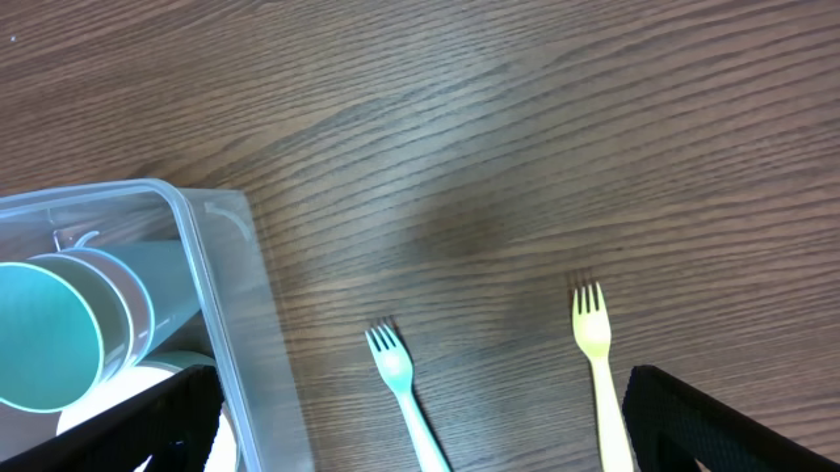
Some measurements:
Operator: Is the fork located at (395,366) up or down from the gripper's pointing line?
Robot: down
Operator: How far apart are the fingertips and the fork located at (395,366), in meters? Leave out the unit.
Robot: 0.229
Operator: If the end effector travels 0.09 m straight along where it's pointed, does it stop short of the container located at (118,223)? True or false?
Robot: True.
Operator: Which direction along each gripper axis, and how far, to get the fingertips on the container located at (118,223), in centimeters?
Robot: left: 22.5, down: 5.3, forward: 21.8
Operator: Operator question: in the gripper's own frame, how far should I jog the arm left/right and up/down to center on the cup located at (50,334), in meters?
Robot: left: 0.184, down: 0.063
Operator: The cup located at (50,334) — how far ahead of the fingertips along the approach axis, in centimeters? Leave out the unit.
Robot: 9.8
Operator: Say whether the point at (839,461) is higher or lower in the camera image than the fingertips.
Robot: Lower.
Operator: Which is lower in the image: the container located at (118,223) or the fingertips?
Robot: The fingertips.
